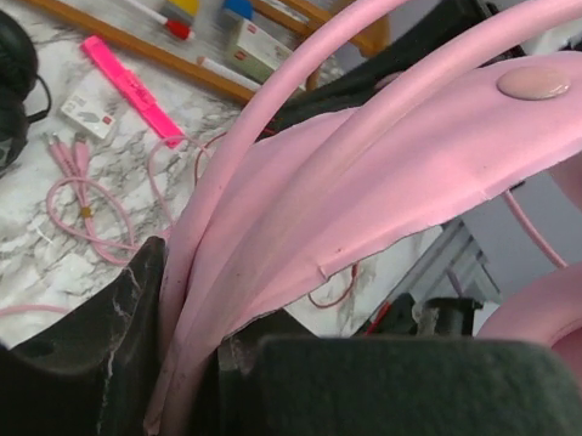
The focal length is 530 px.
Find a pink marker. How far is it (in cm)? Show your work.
Location: (119, 75)
Edge pixels: (87, 39), (179, 142)
Span in the image = √((179 − 87)² + (142 − 39)²) = 138 px
Actual span ≈ 15.9 cm
Distance = focal length × actual span / span in the image = 530 × 15.9 / 138 = 61.1 cm
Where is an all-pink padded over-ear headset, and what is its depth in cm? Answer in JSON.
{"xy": [309, 197], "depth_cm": 8.5}
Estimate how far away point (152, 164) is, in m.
0.607
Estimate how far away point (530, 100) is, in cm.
9.6
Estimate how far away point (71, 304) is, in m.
0.502
